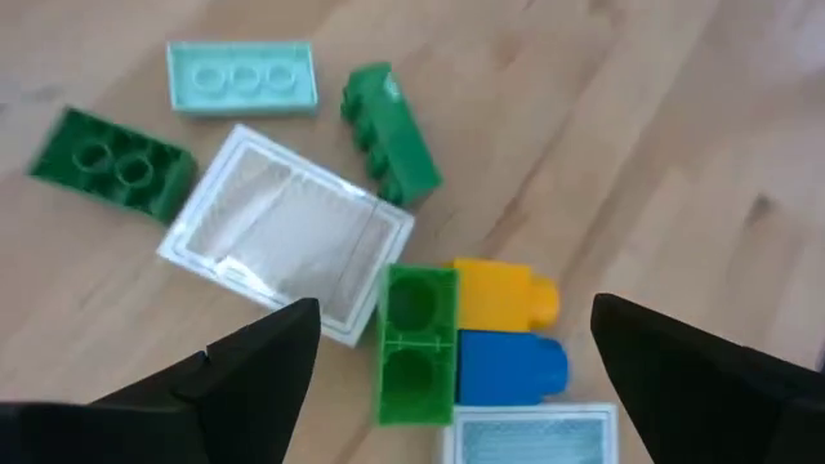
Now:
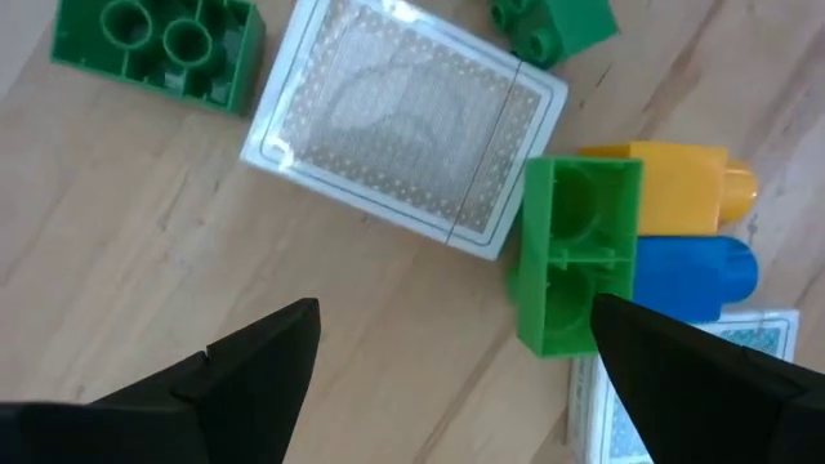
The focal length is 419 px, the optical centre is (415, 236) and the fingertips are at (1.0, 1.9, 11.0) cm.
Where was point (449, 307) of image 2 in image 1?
[322, 392]
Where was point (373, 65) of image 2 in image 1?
[269, 195]
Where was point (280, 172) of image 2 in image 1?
[187, 266]
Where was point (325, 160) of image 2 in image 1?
[224, 259]
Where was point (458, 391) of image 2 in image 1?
out of view
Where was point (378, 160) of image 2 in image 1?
[266, 262]
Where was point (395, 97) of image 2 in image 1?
[283, 218]
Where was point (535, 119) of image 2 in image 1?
[389, 240]
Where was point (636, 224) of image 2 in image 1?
[454, 317]
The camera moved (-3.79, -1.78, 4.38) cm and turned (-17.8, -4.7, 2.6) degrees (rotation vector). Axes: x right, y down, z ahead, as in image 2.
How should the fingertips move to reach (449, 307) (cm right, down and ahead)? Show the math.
Same point in image 1: (322, 392)
Lens distortion: small
Without the rotation = (322, 392) rotated by (17.8, 4.7, -2.6) degrees = (366, 257)
Disparity in x = 366 - 449 = -83 px
Pixels from centre = 366 - 415 = -49 px
Depth = (focal length · move right - pixels from centre · move ahead) / disparity = (419 · (-3.79) - (-49) · 4.38) / (-83) = (-1588.01 - (-214.62)) / (-83) = -1373.39 / (-83) = 16.5 cm
Right of the camera = (x - centre x) · depth / focal length = (449 - 415) · 16.5 / 419 = 1.3 cm
Down from the camera = (y - centre y) · depth / focal length = (307 - 236) · 16.5 / 419 = 2.8 cm
Offset = (right, down, depth) - fingertips = (1.3, 2.8, 16.5) - (1.0, 1.9, 11.0) = (0.3, 0.9, 5.5) cm
Would closing now pinch that exact spot? no
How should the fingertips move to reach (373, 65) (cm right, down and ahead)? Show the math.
Same point in image 1: (269, 195)
Lens distortion: small
Without the rotation = (269, 195) rotated by (17.8, 4.7, -2.6) degrees = (292, 64)
Disparity in x = 292 - 373 = -81 px
Pixels from centre = 292 - 415 = -123 px
Depth = (focal length · move right - pixels from centre · move ahead) / disparity = (419 · (-3.79) - (-123) · 4.38) / (-81) = (-1588.01 - (-538.74)) / (-81) = -1049.27 / (-81) = 13.0 cm
Right of the camera = (x - centre x) · depth / focal length = (373 - 415) · 13.0 / 419 = -1.3 cm
Down from the camera = (y - centre y) · depth / focal length = (65 - 236) · 13.0 / 419 = -5.3 cm
Offset = (right, down, depth) - fingertips = (-1.3, -5.3, 13.0) - (1.0, 1.9, 11.0) = (-2.3, -7.2, 2.0) cm
Would closing now pinch that exact spot? no
